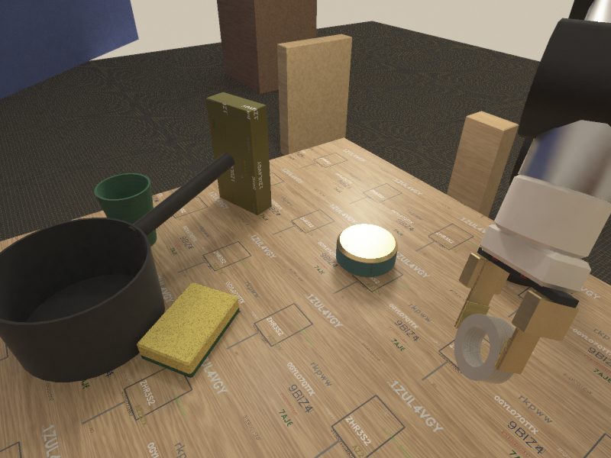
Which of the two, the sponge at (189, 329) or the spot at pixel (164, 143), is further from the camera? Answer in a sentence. Comparing how far the sponge at (189, 329) and the spot at pixel (164, 143) are from the camera, the farther is the spot at pixel (164, 143).
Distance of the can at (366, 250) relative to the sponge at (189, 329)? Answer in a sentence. The direct distance between the sponge at (189, 329) and the can at (366, 250) works out to 24.6 cm.
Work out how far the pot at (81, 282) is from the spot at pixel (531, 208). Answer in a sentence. The actual distance between the pot at (81, 282) and the spot at pixel (531, 208) is close to 53.3 cm.
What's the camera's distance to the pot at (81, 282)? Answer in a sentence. The pot at (81, 282) has a depth from the camera of 54.8 cm.
